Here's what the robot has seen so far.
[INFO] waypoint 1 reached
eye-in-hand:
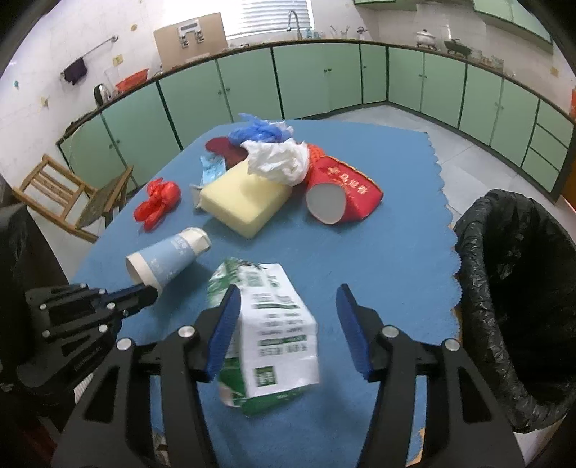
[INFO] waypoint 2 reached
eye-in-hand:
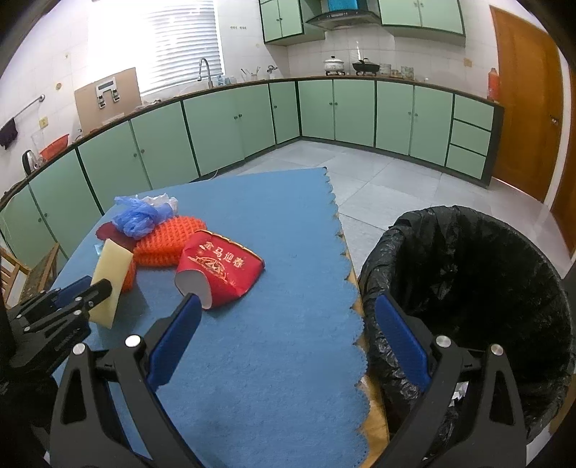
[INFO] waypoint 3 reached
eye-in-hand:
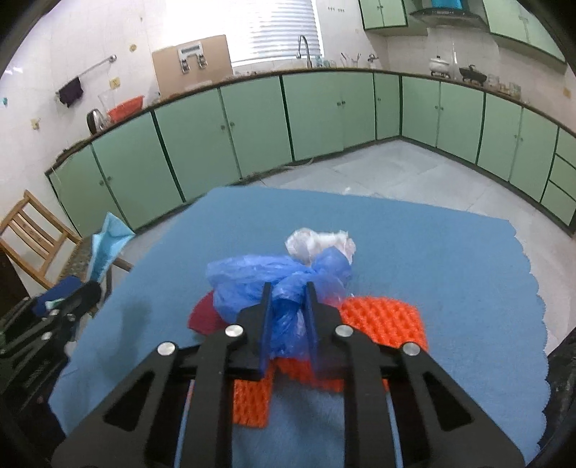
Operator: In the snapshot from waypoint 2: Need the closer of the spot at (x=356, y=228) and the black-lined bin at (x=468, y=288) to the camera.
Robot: the black-lined bin at (x=468, y=288)
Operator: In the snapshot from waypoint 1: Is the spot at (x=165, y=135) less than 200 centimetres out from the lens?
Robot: yes
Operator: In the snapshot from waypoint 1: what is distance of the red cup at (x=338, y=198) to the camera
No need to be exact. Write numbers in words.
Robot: twenty-two centimetres
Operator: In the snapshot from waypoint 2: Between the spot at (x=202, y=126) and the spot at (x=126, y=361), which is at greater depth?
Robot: the spot at (x=202, y=126)
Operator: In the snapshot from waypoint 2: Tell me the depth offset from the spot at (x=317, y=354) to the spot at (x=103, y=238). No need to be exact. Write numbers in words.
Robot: nine centimetres
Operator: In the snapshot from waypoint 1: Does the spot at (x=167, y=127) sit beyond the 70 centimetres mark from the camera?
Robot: yes
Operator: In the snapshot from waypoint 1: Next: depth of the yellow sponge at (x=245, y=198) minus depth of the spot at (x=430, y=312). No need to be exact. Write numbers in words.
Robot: eight centimetres
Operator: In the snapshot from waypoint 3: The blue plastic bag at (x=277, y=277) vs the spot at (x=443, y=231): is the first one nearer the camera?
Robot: yes
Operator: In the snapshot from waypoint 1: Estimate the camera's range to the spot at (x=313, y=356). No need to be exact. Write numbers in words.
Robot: fourteen centimetres
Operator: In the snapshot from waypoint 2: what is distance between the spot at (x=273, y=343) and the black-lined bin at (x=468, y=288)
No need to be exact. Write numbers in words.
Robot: thirty-four centimetres
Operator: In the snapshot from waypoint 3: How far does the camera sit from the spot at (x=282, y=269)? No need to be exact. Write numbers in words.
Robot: thirteen centimetres
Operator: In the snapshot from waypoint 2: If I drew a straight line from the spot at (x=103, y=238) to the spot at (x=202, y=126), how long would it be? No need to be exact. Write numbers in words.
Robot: one hundred fifty-seven centimetres
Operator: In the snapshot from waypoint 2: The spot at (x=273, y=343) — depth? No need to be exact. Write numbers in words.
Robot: seventeen centimetres
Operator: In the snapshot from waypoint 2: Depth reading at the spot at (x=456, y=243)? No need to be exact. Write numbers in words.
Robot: twenty-six centimetres
